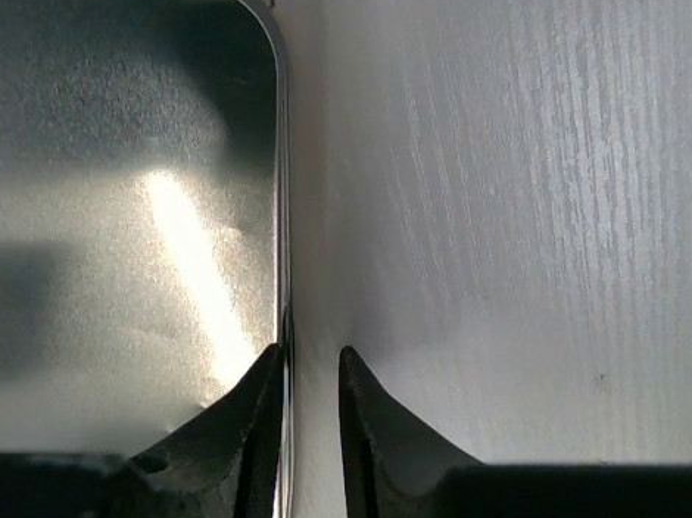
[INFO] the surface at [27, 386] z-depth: 16.9cm
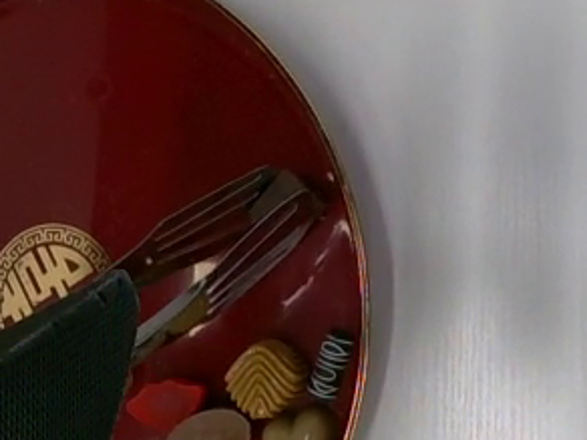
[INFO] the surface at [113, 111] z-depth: 35.3cm
